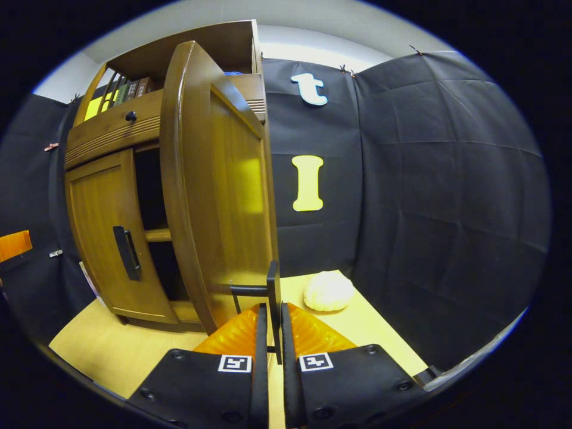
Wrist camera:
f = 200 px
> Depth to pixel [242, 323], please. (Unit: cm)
9.9 cm.
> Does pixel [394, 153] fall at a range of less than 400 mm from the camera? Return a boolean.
False
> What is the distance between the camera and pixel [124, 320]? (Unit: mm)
393 mm.
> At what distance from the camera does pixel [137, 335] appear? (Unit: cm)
36.2 cm.
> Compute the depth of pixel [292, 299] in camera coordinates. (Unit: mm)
654 mm.
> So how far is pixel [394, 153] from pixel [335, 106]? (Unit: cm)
45.5 cm.
